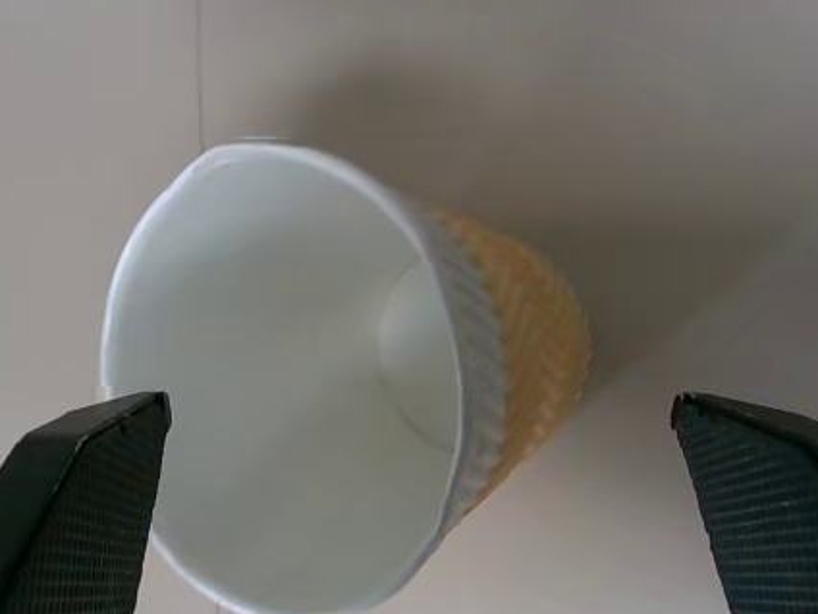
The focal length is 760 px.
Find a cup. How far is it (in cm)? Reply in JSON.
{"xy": [340, 402], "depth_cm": 19.1}
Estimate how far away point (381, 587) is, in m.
0.116
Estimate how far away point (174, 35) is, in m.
0.252
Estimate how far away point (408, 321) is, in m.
0.203
